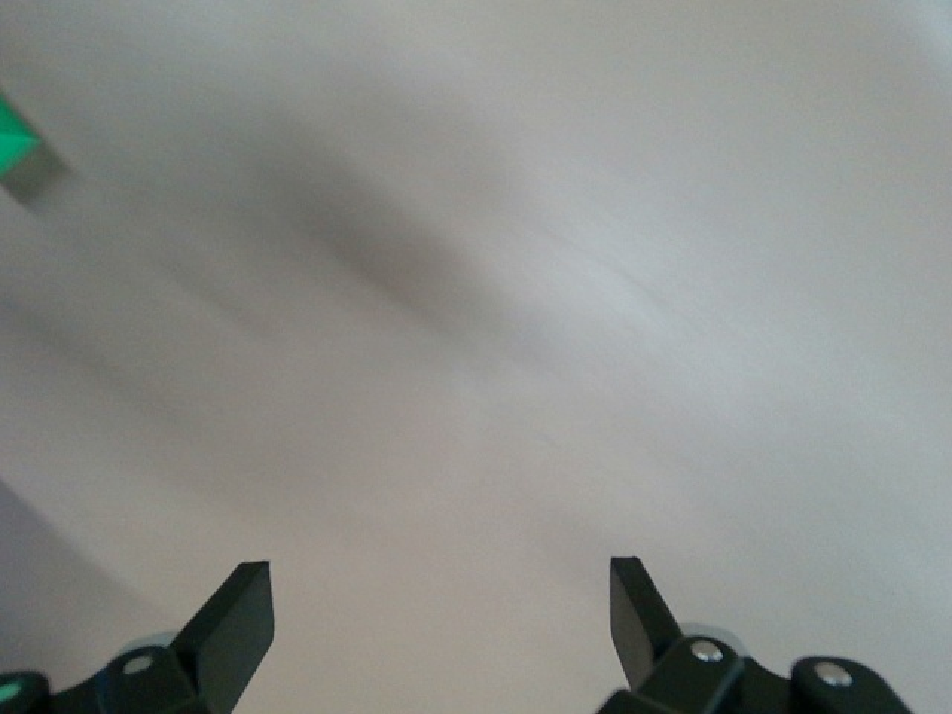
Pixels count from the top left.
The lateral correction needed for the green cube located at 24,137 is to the left.
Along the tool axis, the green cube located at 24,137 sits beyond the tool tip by 14.8 centimeters.
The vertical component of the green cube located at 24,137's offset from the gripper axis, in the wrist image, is 15.7 centimeters up.
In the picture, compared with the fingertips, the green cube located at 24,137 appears higher.
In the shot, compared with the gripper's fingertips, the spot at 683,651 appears lower.
